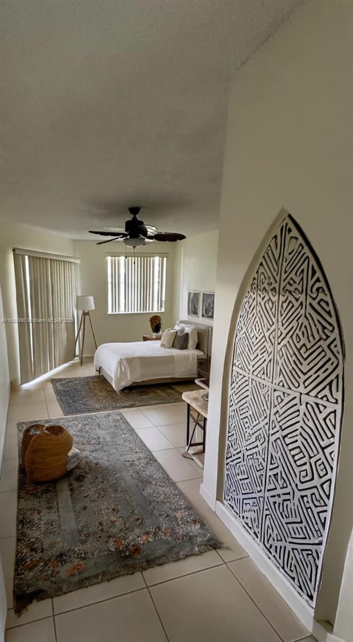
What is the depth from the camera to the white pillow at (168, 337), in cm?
530.1
